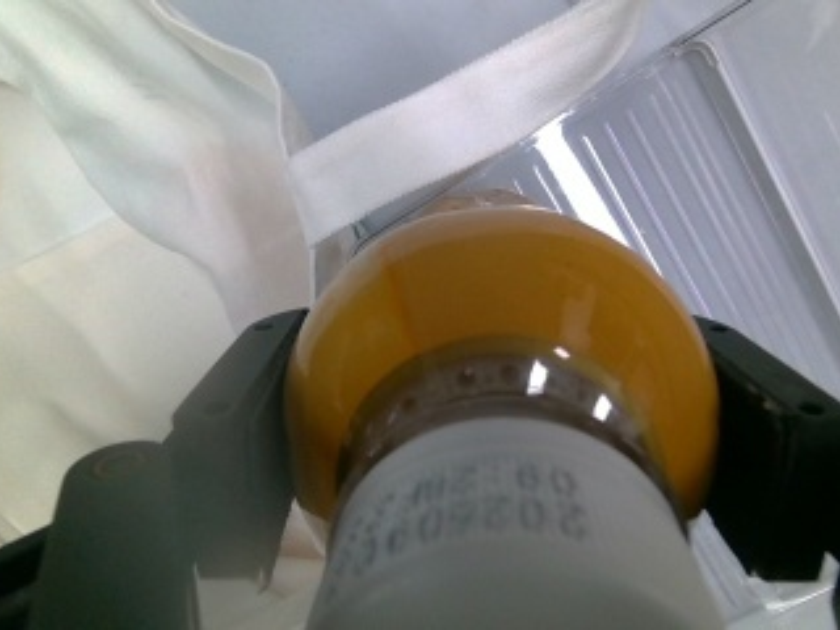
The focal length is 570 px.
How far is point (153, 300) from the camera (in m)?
0.256
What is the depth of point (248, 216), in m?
0.181
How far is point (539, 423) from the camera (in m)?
0.062
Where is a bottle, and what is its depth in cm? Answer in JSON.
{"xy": [500, 379], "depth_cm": 6.8}
